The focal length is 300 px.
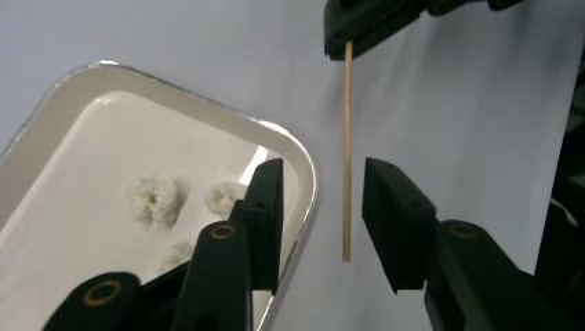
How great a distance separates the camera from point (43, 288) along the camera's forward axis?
0.146m

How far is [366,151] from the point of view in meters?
0.171

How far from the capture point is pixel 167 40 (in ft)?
0.618

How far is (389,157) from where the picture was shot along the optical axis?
0.557 ft

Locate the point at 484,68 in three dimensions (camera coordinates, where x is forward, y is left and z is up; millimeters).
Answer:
(187, -122, 61)

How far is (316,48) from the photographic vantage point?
0.619 ft

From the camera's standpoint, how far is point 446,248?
0.205 ft

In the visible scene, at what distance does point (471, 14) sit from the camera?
19.8 centimetres

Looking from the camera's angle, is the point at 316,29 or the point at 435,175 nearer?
the point at 435,175

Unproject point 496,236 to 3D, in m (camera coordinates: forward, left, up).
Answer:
(0.159, -0.110, -0.038)

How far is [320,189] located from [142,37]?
0.483ft

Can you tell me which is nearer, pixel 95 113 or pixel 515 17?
pixel 95 113

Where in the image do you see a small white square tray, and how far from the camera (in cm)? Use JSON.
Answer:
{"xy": [300, 162], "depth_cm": 15.7}

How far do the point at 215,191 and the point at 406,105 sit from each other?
121 mm

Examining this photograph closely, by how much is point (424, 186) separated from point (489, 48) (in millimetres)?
105

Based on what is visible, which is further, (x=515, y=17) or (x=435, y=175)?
(x=515, y=17)

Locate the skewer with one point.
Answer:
[348, 151]

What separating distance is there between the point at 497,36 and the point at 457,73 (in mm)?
42

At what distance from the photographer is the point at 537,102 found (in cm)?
18.1
